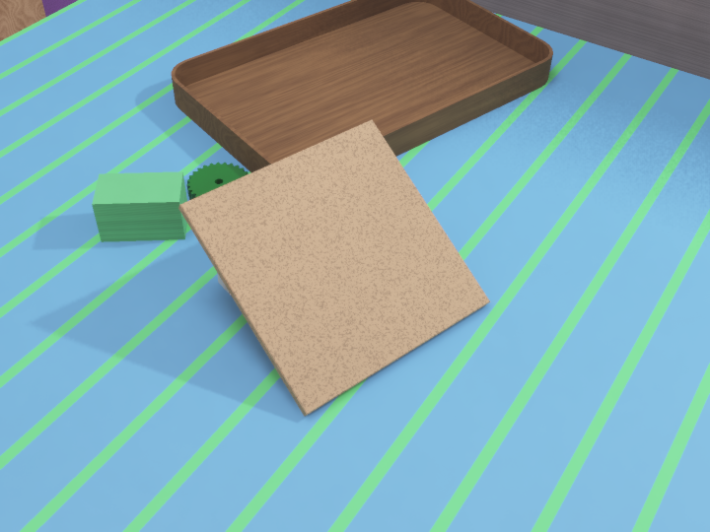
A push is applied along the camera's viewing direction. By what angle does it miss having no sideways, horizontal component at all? 46°.
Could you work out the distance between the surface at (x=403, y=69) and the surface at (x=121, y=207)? 0.257 m.
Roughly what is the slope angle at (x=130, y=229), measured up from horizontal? 90°.
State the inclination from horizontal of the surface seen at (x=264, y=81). 0°.
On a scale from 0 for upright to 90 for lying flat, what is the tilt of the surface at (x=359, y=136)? 60°.
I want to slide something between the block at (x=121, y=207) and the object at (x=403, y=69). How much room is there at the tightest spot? 0.051 m.
